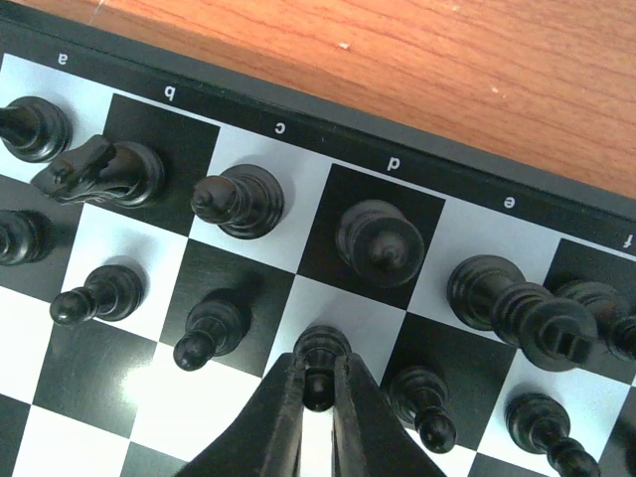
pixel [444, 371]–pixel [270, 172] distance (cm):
7.2
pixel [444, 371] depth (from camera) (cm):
10.6
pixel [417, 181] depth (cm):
10.2
